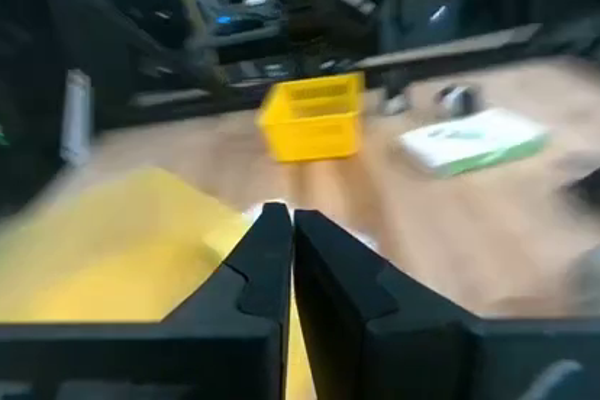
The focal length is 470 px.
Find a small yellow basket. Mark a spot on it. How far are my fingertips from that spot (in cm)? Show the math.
Where the fingertips would meet: pixel (297, 222), depth: about 10.9 cm
Small yellow basket: pixel (294, 136), depth: about 54.5 cm
Forward = object depth - fingertip depth = 54.5 - 10.9 = 43.6 cm
Right of the fingertips: about 3.9 cm
Down from the fingertips: about -2.4 cm
Straight-line distance = sqrt(forward^2 + right^2 + down^2) = sqrt(43.6^2 + 3.9^2 + (-2.4)^2) = 43.8 cm
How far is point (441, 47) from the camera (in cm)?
84.8
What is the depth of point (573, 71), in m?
0.64
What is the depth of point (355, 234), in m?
0.40
